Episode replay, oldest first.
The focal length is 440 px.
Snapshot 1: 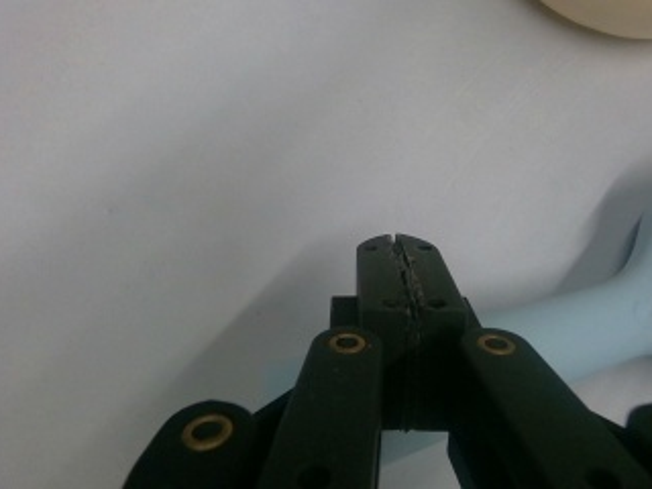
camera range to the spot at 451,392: 7.3 centimetres
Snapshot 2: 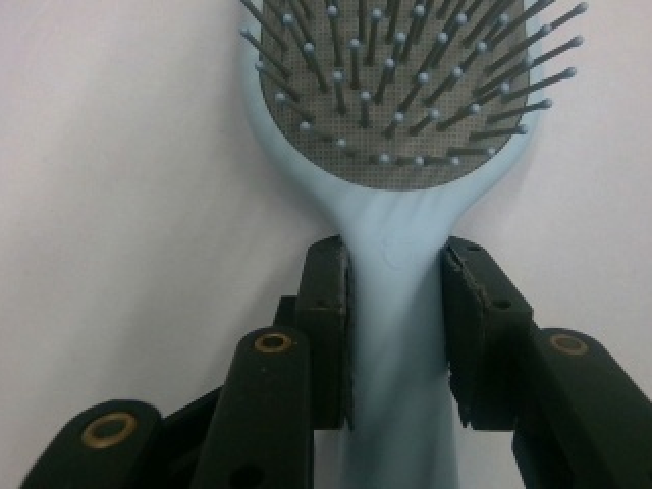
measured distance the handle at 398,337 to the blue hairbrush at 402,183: 2.9 centimetres
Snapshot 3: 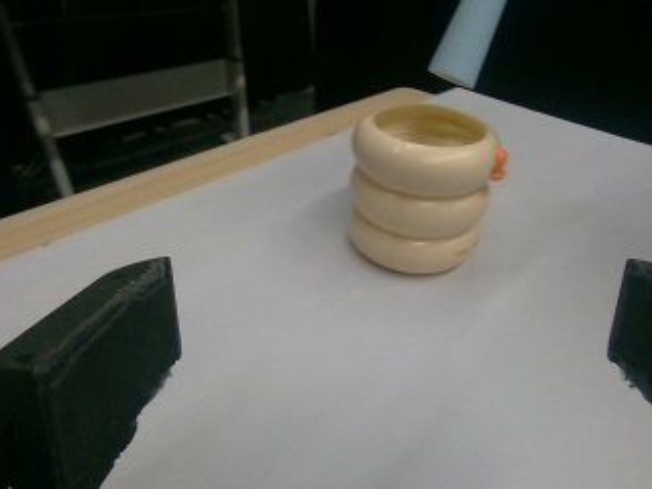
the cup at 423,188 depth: 27.5 centimetres
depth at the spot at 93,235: 35.4 centimetres
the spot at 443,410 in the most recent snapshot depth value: 23.6 centimetres
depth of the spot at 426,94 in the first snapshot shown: 14.9 centimetres
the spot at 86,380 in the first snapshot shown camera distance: 12.2 centimetres
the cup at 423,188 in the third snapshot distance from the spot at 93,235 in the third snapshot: 25.6 centimetres
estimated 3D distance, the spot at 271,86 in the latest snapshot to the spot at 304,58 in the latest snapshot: 22.3 centimetres
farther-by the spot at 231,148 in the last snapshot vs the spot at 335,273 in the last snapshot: 21.0 centimetres
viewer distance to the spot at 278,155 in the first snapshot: 14.2 centimetres
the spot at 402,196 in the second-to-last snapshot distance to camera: 8.6 centimetres
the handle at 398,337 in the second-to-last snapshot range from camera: 8.4 centimetres
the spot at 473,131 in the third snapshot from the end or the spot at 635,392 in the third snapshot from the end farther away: The spot at 473,131 in the third snapshot from the end
